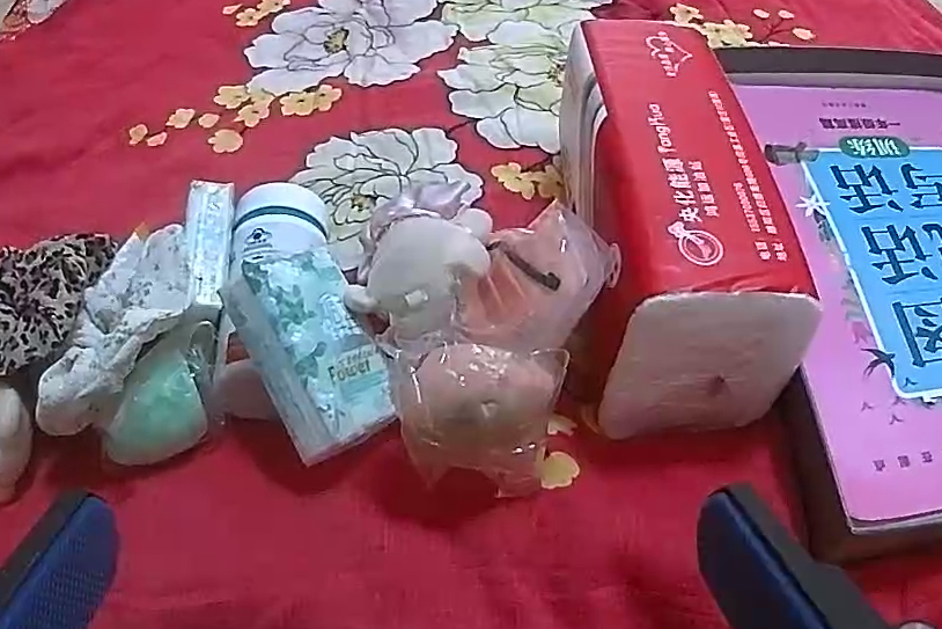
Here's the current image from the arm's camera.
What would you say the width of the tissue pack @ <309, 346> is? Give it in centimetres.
Around 4.3 centimetres.
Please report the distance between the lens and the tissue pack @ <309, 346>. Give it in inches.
Around 10.1 inches.
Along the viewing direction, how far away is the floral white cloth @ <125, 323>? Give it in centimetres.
Around 26.1 centimetres.
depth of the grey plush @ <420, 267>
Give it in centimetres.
Around 27.3 centimetres.
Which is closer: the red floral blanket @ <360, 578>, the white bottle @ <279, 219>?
The red floral blanket.
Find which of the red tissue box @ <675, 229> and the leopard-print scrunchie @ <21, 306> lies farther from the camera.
The leopard-print scrunchie.
